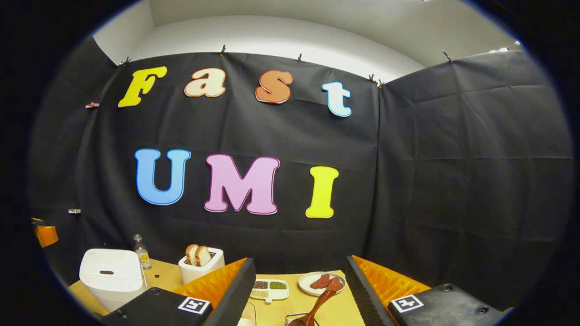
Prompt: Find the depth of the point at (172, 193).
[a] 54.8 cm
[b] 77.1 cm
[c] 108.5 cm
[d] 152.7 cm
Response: [b]

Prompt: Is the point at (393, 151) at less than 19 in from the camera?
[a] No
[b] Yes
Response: [a]

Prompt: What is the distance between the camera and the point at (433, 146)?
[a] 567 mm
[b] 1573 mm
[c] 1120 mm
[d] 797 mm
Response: [d]

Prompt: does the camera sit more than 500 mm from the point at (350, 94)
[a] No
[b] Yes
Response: [b]

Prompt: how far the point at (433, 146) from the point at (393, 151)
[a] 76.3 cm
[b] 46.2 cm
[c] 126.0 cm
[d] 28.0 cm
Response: [d]

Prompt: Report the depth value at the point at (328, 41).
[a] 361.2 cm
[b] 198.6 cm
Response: [b]

